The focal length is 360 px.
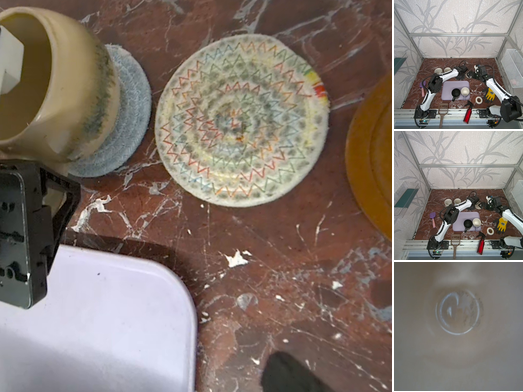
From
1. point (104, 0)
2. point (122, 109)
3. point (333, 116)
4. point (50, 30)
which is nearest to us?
point (50, 30)

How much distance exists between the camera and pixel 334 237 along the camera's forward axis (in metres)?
0.24

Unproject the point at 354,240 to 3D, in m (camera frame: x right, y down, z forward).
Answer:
(0.080, 0.021, 0.237)

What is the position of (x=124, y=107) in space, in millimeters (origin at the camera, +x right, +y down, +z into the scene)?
(-55, -64, 272)

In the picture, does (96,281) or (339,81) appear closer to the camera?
(339,81)

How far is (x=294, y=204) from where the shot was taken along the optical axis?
0.25 meters

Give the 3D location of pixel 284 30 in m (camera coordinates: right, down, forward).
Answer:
(0.053, -0.101, 0.255)

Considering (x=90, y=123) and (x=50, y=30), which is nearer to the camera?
(x=50, y=30)

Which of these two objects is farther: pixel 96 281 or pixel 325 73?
pixel 96 281

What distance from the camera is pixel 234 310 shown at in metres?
0.25

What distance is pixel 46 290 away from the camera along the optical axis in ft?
0.56

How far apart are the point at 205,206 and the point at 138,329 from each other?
0.305 ft

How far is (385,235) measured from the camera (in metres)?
0.23

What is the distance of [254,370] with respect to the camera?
9.58 inches

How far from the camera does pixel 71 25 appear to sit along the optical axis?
0.21 meters

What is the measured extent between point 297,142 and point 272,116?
0.066 ft

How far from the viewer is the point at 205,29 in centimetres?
26.9

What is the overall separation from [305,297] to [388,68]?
0.13 m

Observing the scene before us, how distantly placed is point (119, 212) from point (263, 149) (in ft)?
0.36

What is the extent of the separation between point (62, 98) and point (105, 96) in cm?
3.5

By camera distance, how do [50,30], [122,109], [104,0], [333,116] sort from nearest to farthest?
[50,30]
[333,116]
[122,109]
[104,0]

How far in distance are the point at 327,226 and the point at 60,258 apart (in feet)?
0.61

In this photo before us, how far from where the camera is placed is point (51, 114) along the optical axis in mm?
198
